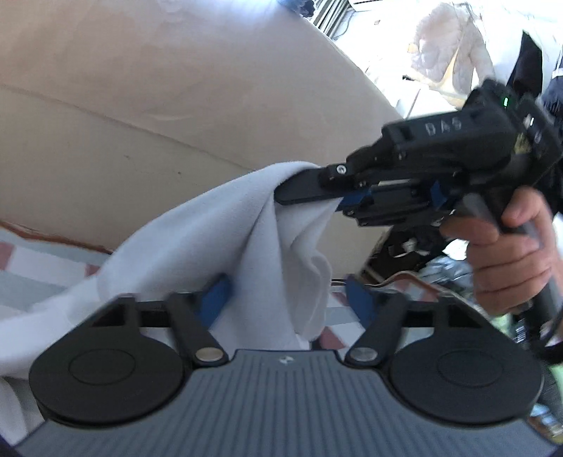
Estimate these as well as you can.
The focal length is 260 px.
Roughly how far is point (403, 366) from point (170, 147) in the actual scene, in cm? A rough figure will do.
Answer: 45
How far is point (170, 147) from me, looking through this camera, in cm? A rough figure will do.
Answer: 40
checking depth order, point (329, 25) or point (262, 46) nearer the camera?
Answer: point (262, 46)
Looking from the camera, how much further away is point (206, 120) than point (456, 192), in cm? A rough figure will do.
Answer: 26
Let me know the depth of point (87, 163). Measure in cm. A rough figure will do.
Answer: 33
Estimate how far from the lens point (403, 366) is. Measure in cm. A rough figure will do.
Answer: 6
